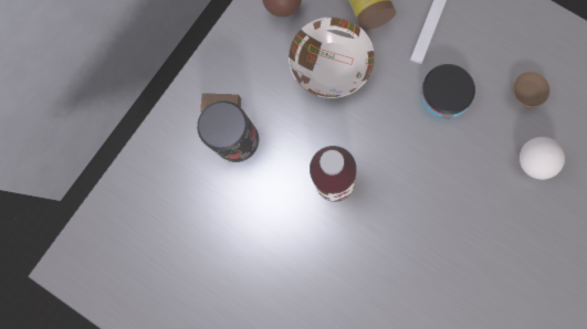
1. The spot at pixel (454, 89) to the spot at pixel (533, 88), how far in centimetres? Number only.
14
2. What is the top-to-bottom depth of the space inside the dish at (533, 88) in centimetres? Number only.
2
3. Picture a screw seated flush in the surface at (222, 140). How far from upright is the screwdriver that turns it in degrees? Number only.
1
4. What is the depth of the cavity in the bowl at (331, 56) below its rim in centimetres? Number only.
3
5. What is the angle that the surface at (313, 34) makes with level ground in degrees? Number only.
48
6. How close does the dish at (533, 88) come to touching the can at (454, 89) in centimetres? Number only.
6
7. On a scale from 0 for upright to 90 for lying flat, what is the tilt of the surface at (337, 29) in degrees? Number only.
42
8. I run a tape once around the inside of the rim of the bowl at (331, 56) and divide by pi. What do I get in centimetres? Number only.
14
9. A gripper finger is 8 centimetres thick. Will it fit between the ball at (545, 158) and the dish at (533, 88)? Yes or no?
no
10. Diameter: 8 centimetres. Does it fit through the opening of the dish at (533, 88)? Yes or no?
no
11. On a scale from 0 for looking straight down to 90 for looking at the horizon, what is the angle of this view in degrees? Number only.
11
